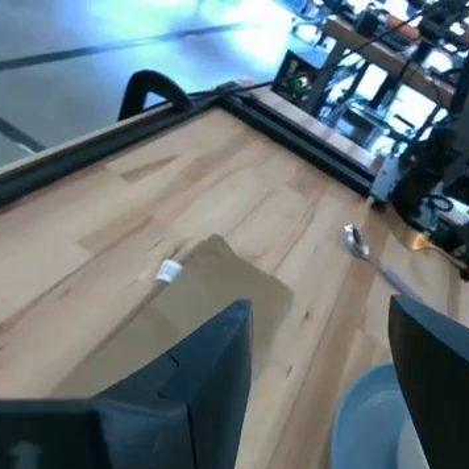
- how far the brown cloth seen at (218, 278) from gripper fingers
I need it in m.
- roughly 0.322 meters
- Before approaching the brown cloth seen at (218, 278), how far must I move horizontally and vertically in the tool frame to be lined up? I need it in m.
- left 0.072 meters, then down 0.123 meters
